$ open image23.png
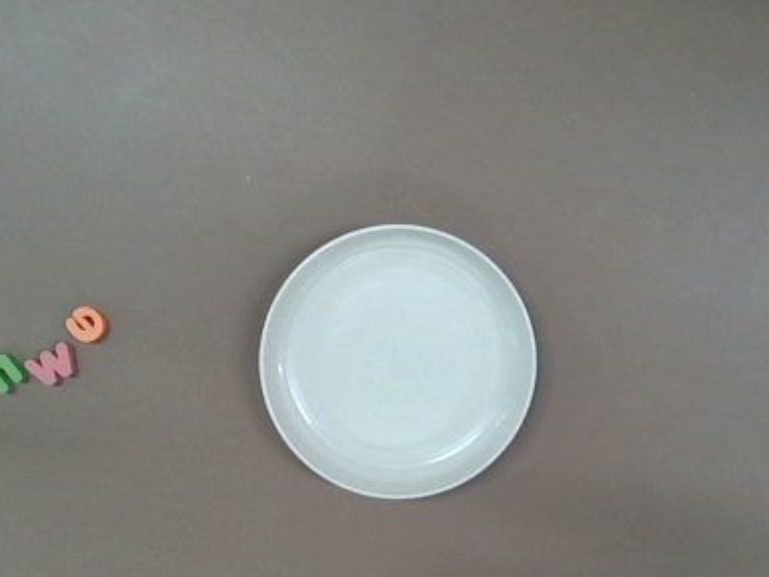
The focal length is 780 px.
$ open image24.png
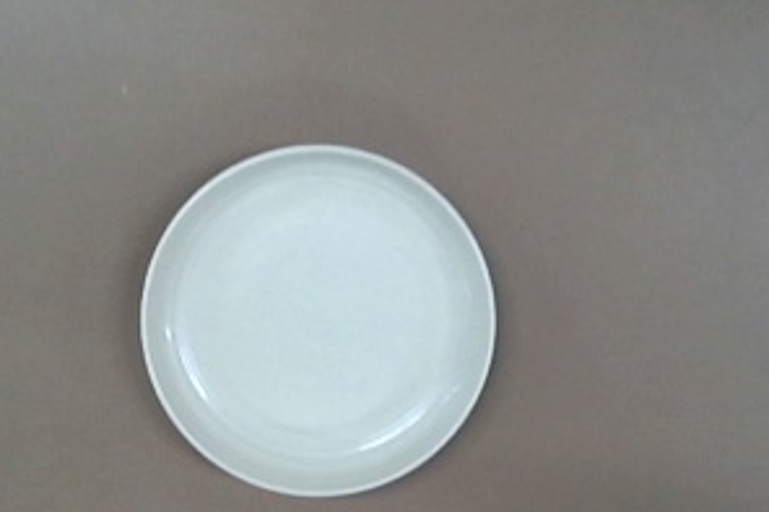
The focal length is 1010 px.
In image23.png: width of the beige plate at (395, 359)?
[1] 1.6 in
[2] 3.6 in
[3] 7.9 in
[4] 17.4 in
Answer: 3
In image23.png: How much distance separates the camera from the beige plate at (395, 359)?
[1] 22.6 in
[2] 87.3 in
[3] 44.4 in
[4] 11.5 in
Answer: 1
